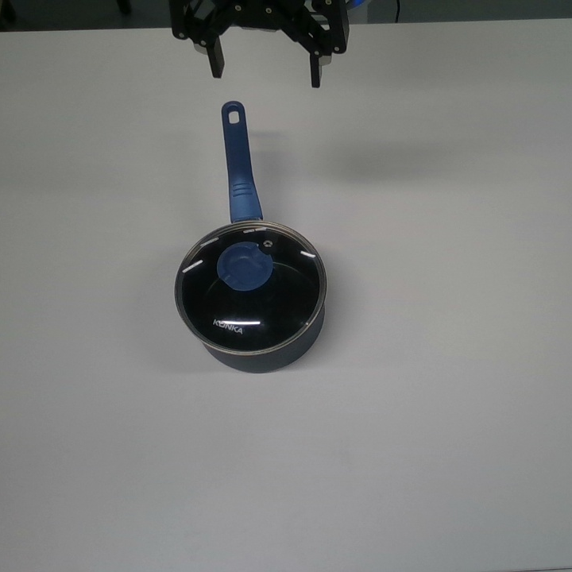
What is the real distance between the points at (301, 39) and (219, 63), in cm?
9.8
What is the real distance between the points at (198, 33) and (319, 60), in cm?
10.8
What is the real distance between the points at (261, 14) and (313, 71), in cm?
7.0
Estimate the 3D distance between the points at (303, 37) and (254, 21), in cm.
4.3
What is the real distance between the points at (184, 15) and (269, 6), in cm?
8.0
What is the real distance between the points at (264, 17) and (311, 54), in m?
0.051
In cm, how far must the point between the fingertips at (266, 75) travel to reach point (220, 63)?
4.3
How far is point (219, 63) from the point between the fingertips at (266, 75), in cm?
4.4
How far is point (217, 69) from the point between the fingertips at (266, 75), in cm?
4.5
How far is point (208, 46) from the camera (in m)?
0.628
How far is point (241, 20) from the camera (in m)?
0.598
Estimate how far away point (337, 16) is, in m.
0.583
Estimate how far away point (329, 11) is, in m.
0.579
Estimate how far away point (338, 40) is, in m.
0.604
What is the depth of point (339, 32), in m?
0.597
